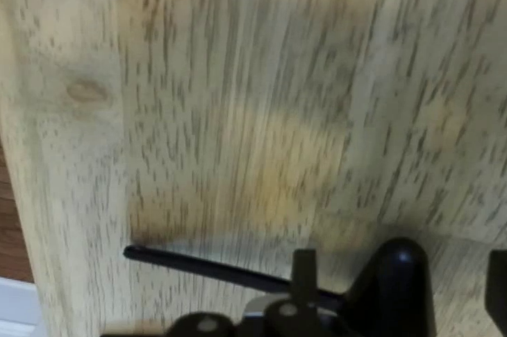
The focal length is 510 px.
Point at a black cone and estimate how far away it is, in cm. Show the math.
Pixel: (387, 313)
Edge pixels: (345, 299), (431, 290)
Apparent size = √((431 − 345)² + (299 − 290)²) = 86 px
Actual size ≈ 3.0 cm
Depth = focal length × actual size / apparent size = 510 × 3.0 / 86 = 17.8 cm
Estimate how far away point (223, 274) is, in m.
0.185
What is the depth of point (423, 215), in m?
0.168
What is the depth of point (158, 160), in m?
0.160
